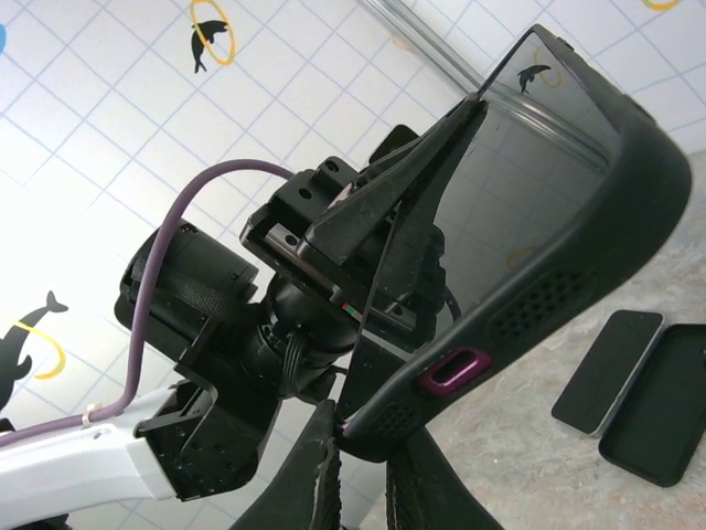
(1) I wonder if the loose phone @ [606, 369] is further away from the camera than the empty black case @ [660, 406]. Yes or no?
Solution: Yes
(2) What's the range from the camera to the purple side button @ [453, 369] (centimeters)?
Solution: Roughly 6.3 centimeters.
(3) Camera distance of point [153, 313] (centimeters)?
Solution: Close to 23.9 centimeters.
